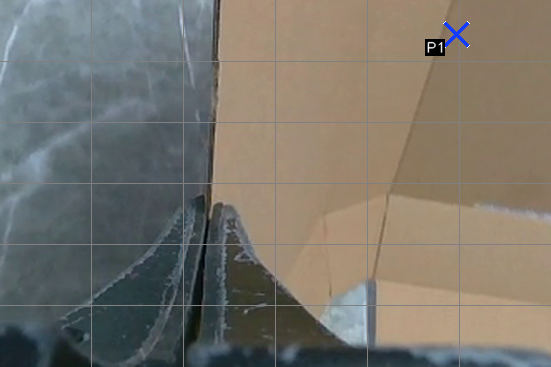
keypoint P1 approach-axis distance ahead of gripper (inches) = 6.1
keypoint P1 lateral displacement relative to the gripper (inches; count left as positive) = -4.3
